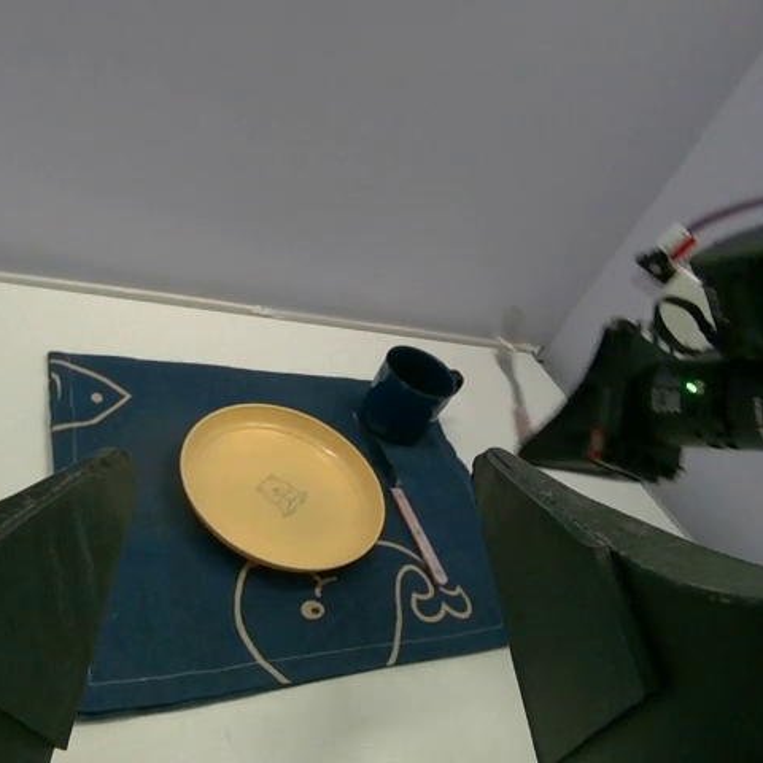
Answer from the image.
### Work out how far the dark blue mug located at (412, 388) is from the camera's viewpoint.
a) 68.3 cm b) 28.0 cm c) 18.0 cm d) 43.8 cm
a

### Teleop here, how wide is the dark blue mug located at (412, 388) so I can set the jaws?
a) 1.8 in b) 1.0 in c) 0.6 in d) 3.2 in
d

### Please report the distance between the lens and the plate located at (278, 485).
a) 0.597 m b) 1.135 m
a

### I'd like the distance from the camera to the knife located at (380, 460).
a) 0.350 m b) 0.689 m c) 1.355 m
b

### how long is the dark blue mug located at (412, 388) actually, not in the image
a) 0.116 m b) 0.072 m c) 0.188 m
a

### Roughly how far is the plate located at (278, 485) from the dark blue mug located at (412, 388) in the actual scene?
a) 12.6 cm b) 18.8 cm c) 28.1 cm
b

